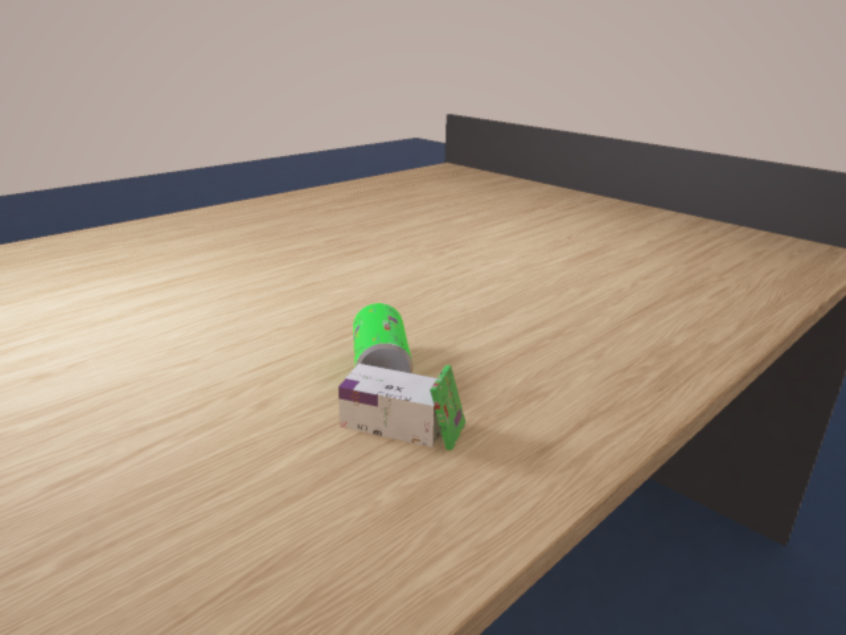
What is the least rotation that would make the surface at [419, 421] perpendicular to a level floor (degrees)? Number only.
0

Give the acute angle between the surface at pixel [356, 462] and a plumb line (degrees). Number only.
90

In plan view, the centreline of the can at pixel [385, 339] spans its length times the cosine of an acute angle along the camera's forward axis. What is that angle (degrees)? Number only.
8

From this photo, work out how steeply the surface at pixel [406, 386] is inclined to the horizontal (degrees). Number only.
0

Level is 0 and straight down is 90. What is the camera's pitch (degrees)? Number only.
25

